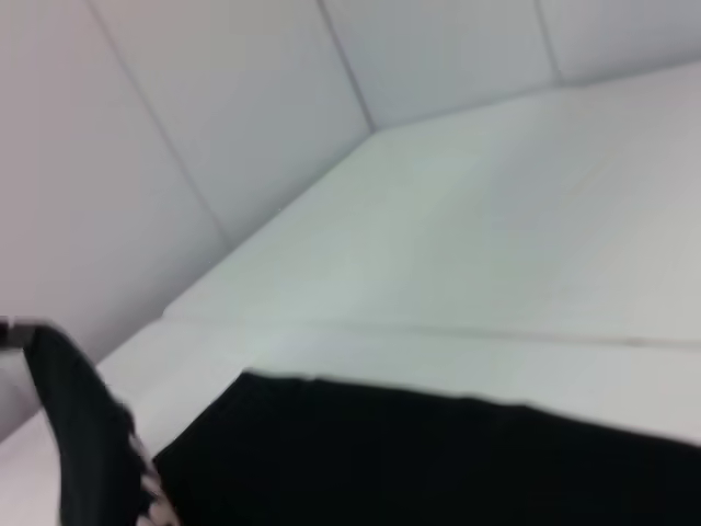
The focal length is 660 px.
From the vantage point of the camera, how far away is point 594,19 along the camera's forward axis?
944 mm

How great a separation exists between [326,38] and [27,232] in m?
0.629

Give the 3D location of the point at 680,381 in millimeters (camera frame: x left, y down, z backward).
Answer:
(-210, 76, -436)

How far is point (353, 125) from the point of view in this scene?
1.297m

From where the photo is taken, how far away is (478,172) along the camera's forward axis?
2.960 feet

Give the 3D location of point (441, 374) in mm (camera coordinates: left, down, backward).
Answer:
(-71, 91, -554)

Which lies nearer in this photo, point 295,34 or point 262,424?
point 262,424

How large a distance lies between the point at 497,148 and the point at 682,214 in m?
0.374

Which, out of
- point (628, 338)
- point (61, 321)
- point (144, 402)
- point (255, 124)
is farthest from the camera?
point (255, 124)

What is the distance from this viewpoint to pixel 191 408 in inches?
27.46

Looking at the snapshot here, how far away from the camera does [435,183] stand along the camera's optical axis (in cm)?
93.6

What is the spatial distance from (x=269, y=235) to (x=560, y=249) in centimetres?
54.7

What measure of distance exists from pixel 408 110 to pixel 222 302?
1.811 feet

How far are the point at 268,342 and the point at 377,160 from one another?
1.669 ft

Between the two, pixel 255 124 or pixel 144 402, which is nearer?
pixel 144 402

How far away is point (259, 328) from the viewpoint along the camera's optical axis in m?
0.790

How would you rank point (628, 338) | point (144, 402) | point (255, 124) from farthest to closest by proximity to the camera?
point (255, 124)
point (144, 402)
point (628, 338)

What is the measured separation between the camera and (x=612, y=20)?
0.930m

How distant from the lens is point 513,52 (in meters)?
1.046

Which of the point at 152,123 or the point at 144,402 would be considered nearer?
the point at 144,402

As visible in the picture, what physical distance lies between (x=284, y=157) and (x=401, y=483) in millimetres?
833

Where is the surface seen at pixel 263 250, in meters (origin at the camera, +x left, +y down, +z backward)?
(0.144, -0.023, -1.024)

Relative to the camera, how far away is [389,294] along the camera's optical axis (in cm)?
71.6
